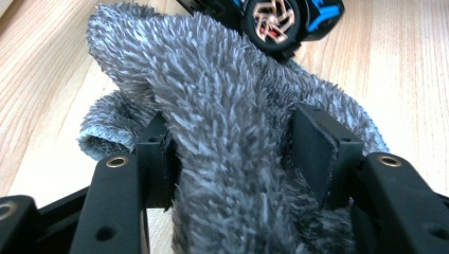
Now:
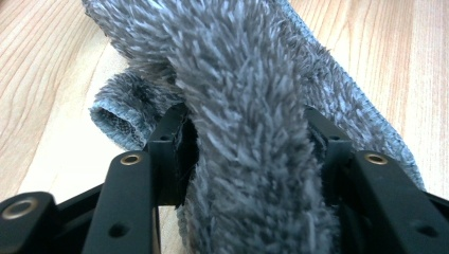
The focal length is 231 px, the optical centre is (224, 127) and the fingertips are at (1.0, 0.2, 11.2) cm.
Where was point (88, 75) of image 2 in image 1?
[60, 121]
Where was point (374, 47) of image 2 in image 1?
[333, 77]
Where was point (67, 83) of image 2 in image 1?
[40, 129]
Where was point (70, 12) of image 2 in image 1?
[47, 60]
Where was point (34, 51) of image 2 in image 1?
[12, 99]
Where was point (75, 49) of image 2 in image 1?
[50, 95]
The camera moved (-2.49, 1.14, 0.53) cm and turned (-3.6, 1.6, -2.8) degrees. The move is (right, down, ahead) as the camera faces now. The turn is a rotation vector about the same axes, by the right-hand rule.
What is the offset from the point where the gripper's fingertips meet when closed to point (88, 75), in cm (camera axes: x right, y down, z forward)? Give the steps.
Match in image 1: (60, 121)
Lens distortion: small
Corrected for the turn = (60, 121) rotated by (3.6, -1.6, 2.8) degrees = (50, 98)
Shift in x = 50 − 88 = -38 px
Pixels from centre = 50 − 224 = -174 px
Depth = (focal length × move right − pixels from centre × move ahead) ÷ shift = (231 × (-2.49) − (-174) × 0.53) ÷ (-38) = (-575.19 − (-92.22)) ÷ (-38) = -482.97 ÷ (-38) = 12.7 cm
Right of the camera = (x − centre x) × depth ÷ focal length = (88 − 224) × 12.7 ÷ 231 = -7.5 cm
Down from the camera = (y − centre y) × depth ÷ focal length = (75 − 127) × 12.7 ÷ 231 = -2.9 cm
From the fingertips = (right, down, depth) − fingertips = (-7.5, -2.9, 12.7) − (1.0, 0.2, 11.2) = (-8.5, -3.1, 1.5) cm
Between the fingers? no
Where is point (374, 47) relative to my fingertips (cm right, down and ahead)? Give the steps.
Match in image 1: (333, 77)
Lens distortion: small
Corrected for the turn = (333, 77) rotated by (3.6, -1.6, 2.8) degrees = (329, 68)
Shift in x = 329 − 374 = -45 px
Pixels from centre = 329 − 224 = 105 px
Depth = (focal length × move right − pixels from centre × move ahead) ÷ shift = (231 × (-2.49) − 105 × 0.53) ÷ (-45) = (-575.19 − 55.65) ÷ (-45) = -630.84 ÷ (-45) = 14.0 cm
Right of the camera = (x − centre x) × depth ÷ focal length = (374 − 224) × 14.0 ÷ 231 = 9.1 cm
Down from the camera = (y − centre y) × depth ÷ focal length = (47 − 127) × 14.0 ÷ 231 = -4.8 cm
From the fingertips = (right, down, depth) − fingertips = (9.1, -4.8, 14.0) − (1.0, 0.2, 11.2) = (8.1, -5.0, 2.8) cm
Between the fingers? no
